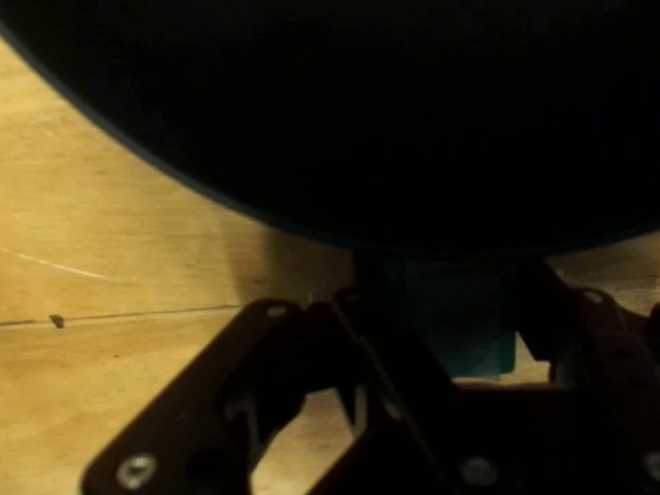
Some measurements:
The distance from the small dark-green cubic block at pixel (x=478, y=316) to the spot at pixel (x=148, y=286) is 11.6 centimetres.
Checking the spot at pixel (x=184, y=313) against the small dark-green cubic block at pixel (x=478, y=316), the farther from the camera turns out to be the spot at pixel (x=184, y=313).
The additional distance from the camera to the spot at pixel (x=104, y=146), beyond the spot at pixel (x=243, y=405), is 6.7 centimetres.
